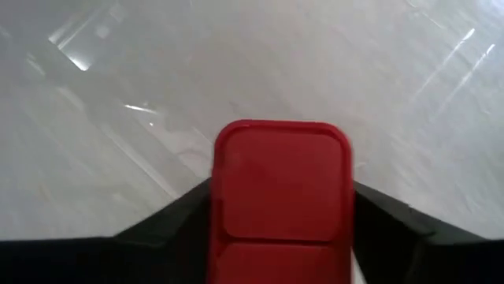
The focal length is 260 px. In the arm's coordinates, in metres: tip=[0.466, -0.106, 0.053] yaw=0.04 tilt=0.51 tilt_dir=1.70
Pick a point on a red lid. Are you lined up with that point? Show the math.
Red lid: at (281, 181)
Where the gripper would land: (279, 186)
Offset right in the picture ≈ 0.000 m
Offset up in the picture ≈ 0.002 m
Picture right, in the arm's axes = (cos(yaw), sin(yaw)) = (cos(0.04), sin(0.04)) = (0.999, 0.040)
Picture up, in the arm's axes = (-sin(yaw), cos(yaw)) = (-0.040, 0.999)
Move = offset right · picture right + offset up · picture up = 0.000 · (0.999, 0.040) + 0.002 · (-0.040, 0.999) = (0.000, 0.002) m
Target = tip + move = (0.466, -0.106) + (0.000, 0.002) = (0.466, -0.104) m
Length of the move = √(0.000² + 0.002²) = 0.002 m
Lined up (within 0.02 m)? 0.002 < 0.02, so yes
